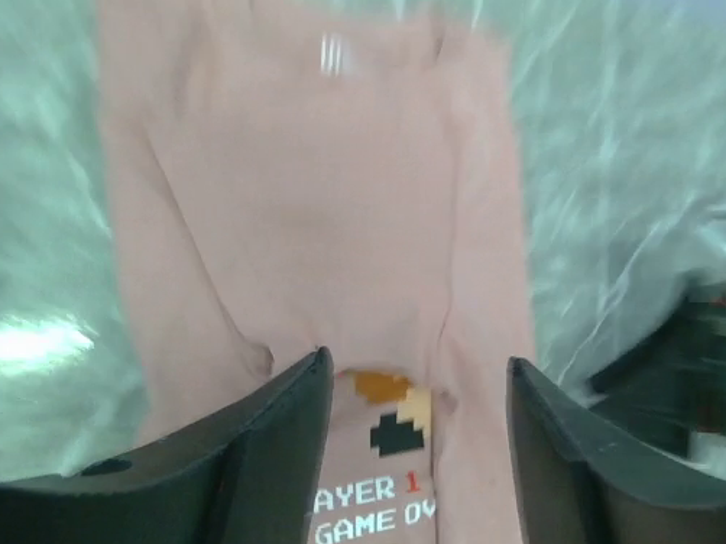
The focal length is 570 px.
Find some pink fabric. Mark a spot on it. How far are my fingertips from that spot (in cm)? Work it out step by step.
Where the fingertips would meet: pixel (417, 367), depth: about 14.9 cm
Pink fabric: pixel (308, 198), depth: about 35.9 cm
Ahead = object depth - fingertip depth = 35.9 - 14.9 = 21.0 cm
Right of the fingertips: about -7.8 cm
Down from the fingertips: about -8.2 cm
Distance = sqrt(ahead^2 + right^2 + down^2) = sqrt(21.0^2 + (-7.8)^2 + (-8.2)^2) = 23.9 cm
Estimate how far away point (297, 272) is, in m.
0.35
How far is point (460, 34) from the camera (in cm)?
43.8
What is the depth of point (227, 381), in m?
0.32
